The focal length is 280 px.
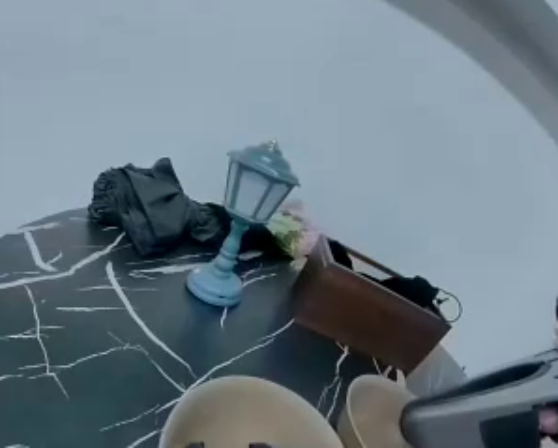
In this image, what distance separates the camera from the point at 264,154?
0.963 feet

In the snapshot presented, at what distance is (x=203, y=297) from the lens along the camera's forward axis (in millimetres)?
312

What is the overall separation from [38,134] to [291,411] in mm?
832

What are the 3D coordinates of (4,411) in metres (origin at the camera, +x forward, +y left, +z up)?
(0.098, 0.172, -0.107)

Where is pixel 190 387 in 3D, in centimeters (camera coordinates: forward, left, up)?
(19.2, 7.0, -13.0)

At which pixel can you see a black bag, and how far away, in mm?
[148, 203], 356 mm

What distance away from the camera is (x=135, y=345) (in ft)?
0.674

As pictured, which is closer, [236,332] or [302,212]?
[236,332]

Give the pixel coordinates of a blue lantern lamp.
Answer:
(253, 220)

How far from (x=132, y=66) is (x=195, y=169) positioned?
0.278 meters

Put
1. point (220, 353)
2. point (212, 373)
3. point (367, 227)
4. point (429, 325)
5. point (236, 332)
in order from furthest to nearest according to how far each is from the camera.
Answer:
point (367, 227)
point (429, 325)
point (236, 332)
point (220, 353)
point (212, 373)

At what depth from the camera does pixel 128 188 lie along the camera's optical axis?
36.6 cm

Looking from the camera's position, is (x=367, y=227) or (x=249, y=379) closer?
(x=249, y=379)

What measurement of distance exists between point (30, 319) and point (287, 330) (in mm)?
284

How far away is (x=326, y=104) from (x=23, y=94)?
731mm

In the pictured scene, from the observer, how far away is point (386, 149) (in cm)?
66.5

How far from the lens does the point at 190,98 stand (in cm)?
60.6

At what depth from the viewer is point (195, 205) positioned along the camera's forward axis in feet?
1.516

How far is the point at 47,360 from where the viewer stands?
0.488 feet
